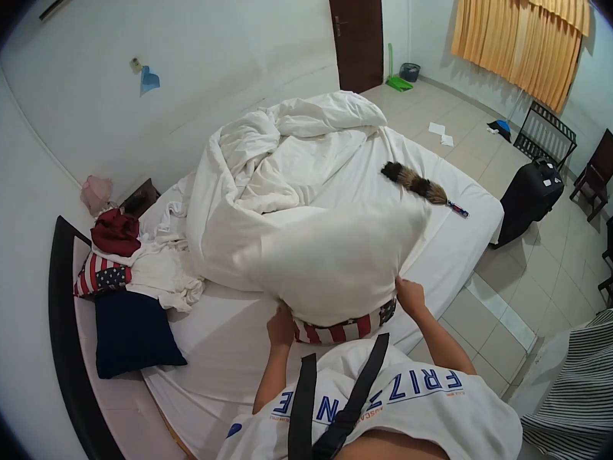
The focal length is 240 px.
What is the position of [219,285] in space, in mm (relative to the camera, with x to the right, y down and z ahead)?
(-371, 234, 930)

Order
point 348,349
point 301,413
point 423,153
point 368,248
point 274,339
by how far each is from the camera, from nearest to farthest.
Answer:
1. point 301,413
2. point 348,349
3. point 368,248
4. point 274,339
5. point 423,153

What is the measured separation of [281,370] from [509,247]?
188.5 centimetres

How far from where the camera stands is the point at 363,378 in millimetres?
291

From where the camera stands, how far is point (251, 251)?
0.480 m

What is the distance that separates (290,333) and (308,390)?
333 mm

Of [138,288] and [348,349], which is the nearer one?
[348,349]

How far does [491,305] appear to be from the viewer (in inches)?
46.47

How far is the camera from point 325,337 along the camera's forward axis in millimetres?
671

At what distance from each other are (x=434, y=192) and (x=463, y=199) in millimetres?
165

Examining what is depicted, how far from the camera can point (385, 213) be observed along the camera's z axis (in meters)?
0.460

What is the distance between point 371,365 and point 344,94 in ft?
4.183

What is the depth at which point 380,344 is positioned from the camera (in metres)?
0.392

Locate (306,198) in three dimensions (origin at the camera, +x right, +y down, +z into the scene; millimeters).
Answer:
(-1, -138, 1031)

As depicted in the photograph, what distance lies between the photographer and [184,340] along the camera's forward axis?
0.806 m

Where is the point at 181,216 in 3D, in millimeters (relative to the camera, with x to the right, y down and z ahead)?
(-692, -76, 1175)

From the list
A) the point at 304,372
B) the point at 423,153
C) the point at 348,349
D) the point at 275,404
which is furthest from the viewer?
the point at 423,153

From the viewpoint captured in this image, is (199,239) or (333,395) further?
(199,239)

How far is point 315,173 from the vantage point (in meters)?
1.055

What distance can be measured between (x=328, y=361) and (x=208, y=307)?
67.8 cm

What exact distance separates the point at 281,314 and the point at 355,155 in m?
0.905

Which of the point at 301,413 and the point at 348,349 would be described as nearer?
the point at 301,413

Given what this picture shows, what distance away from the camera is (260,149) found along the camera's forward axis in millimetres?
1100
